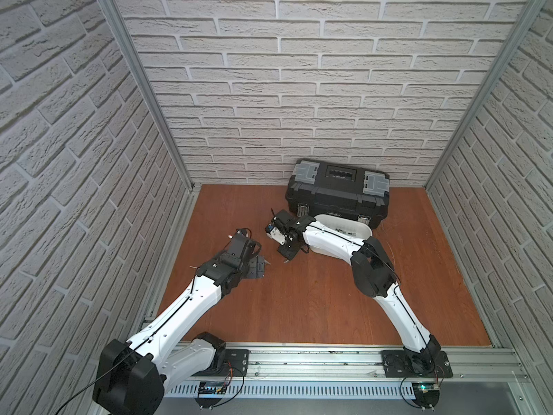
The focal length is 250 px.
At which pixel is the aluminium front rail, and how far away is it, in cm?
(184, 362), 53.8 cm
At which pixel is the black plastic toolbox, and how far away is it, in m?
(315, 187), 0.978 m
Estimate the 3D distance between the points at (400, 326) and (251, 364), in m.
0.455
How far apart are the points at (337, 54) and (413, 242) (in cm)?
76.1
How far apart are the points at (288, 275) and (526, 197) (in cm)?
78.5
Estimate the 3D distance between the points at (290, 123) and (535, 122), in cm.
76.8
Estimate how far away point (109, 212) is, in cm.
72.7
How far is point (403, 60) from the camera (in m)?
0.828
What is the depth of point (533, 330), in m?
0.715
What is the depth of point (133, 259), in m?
0.844
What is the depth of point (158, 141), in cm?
99.1
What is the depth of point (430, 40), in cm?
78.1
